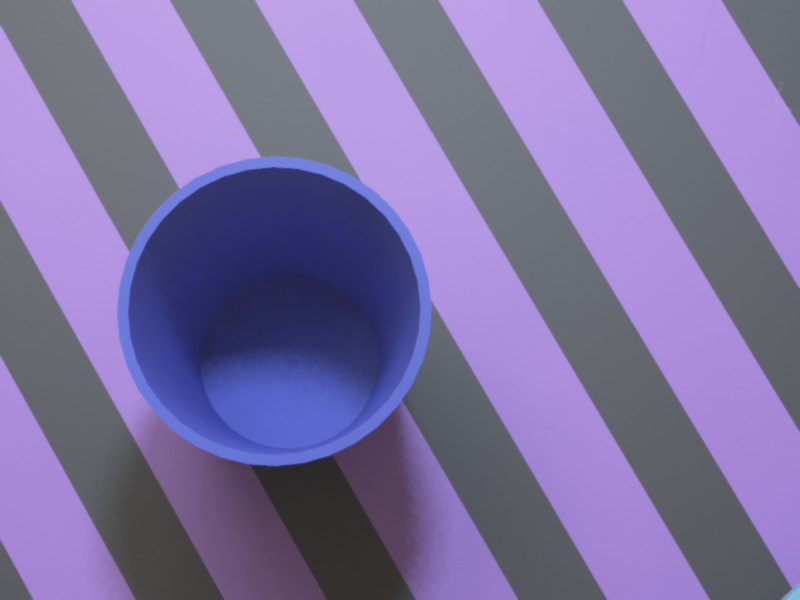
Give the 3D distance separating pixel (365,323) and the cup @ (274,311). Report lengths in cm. 2.8 centimetres.
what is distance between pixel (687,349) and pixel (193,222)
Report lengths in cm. 16.4 centimetres.
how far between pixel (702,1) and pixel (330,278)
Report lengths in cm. 14.7 centimetres.
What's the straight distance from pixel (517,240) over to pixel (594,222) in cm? 2.4 centimetres.
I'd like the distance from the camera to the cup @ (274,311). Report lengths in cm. 83.0 centimetres.
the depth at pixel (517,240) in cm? 83.7 centimetres.
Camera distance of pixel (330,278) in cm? 82.7 centimetres.
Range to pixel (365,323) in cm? 82.9 centimetres.
